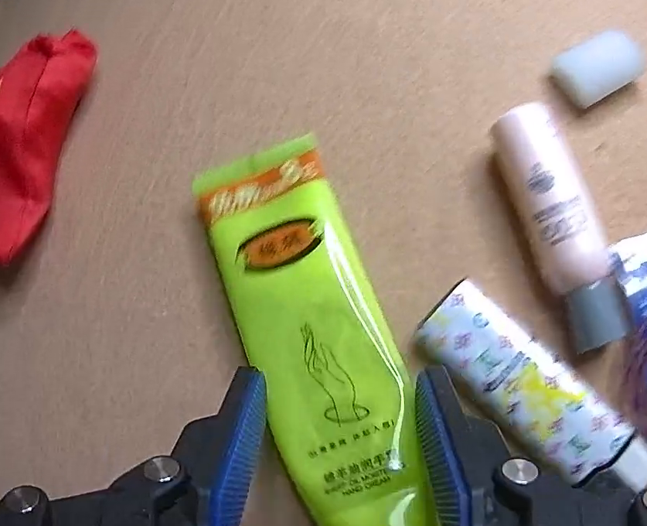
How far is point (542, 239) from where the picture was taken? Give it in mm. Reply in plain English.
The depth is 124 mm.

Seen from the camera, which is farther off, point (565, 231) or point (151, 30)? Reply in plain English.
Probably point (151, 30).

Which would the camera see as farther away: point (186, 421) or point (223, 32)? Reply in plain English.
Point (223, 32).

